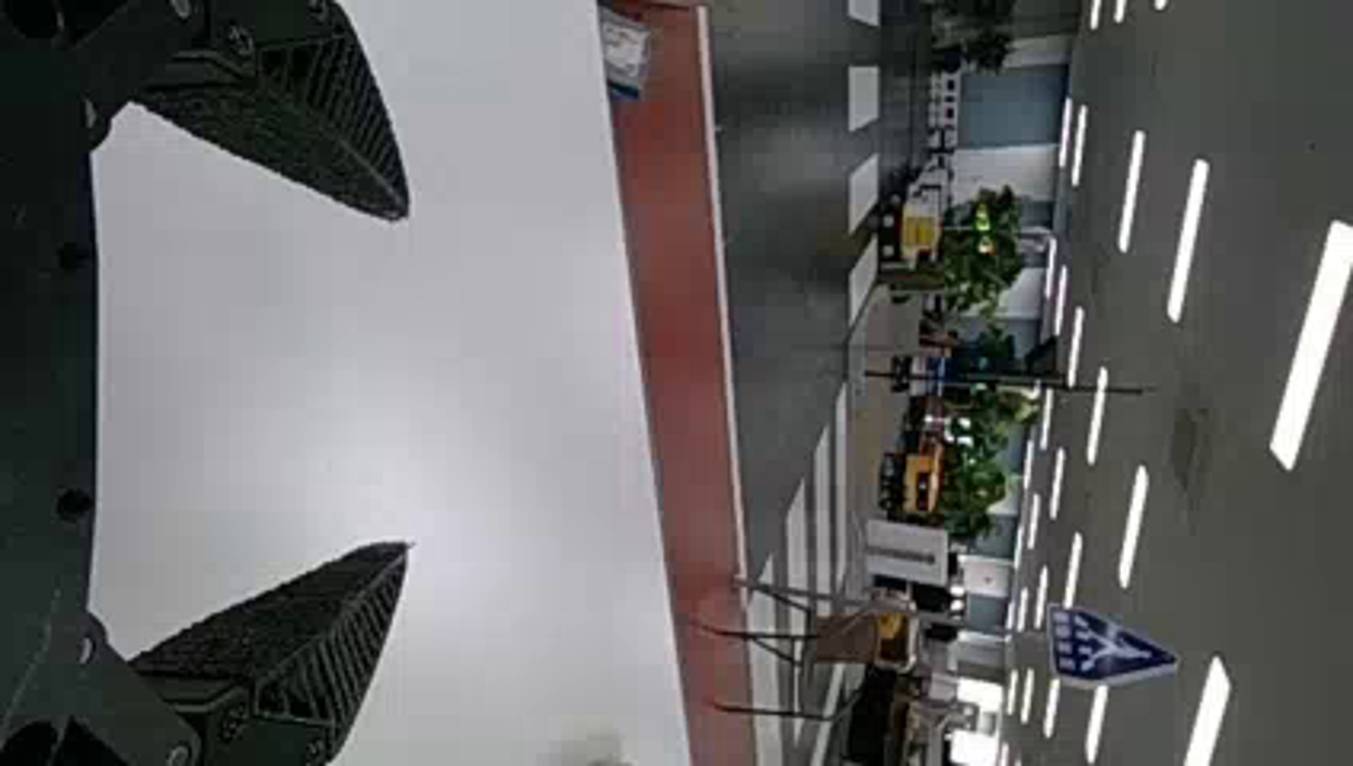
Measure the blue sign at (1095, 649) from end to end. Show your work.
Physical size ~ 52.9 cm
Opposite edges: (1051, 649), (1163, 649)
Size in pixels = 1163 - 1051 = 112 px
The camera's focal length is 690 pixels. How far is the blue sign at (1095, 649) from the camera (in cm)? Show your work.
Distance = focal length * physical size / size in pixels = 690 * 52.9 / 112 = 325.9 cm
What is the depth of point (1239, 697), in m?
3.946
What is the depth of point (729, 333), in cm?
345.6
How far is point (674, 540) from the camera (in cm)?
295.0
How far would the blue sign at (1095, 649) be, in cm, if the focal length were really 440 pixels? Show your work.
Distance = focal length * physical size / size in pixels = 440 * 52.9 / 112 = 207.8 cm
